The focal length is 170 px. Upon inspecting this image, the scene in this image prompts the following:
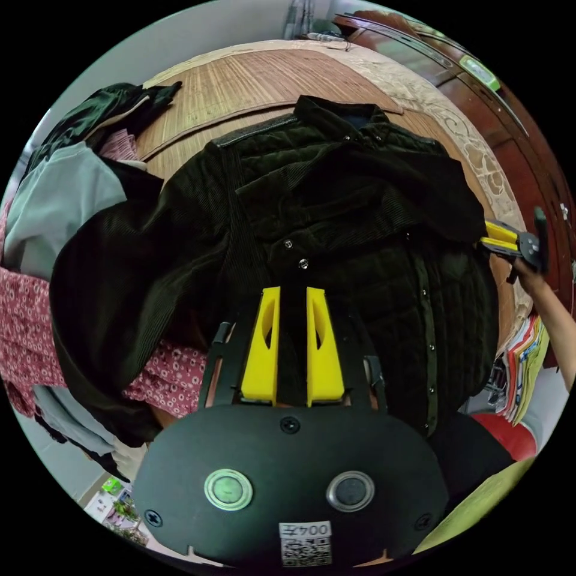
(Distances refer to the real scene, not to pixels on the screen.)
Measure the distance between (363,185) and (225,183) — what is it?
0.165 meters

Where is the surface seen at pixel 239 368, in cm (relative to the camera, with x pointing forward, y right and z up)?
(6.9, -2.3, -3.3)

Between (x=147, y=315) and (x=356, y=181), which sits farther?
(x=356, y=181)

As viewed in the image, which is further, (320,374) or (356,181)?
(356,181)

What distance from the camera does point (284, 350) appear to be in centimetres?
17.9

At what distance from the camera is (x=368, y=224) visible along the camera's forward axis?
0.572 ft

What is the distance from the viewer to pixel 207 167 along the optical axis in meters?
0.161

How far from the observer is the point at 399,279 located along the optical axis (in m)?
0.181

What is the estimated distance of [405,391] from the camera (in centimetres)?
18.4

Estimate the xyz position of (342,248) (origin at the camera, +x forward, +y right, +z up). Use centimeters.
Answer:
(17.7, 5.6, 4.9)

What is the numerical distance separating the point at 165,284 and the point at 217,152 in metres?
0.174

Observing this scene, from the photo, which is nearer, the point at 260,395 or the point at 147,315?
the point at 260,395

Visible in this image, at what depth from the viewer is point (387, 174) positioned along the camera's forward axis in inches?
6.59

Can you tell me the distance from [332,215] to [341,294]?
0.290ft

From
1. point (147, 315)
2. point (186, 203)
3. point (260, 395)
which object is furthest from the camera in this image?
point (186, 203)

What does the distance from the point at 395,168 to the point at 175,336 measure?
0.352 meters

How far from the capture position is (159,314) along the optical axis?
12.6cm

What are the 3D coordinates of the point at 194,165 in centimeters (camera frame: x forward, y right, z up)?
(15.9, -12.5, 16.5)

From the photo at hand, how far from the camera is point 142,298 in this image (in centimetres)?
14.7

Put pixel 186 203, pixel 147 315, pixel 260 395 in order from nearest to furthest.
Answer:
pixel 260 395 → pixel 147 315 → pixel 186 203

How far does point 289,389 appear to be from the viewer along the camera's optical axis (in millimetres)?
178

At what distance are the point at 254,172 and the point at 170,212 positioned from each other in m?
0.110

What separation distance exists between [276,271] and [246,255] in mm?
37
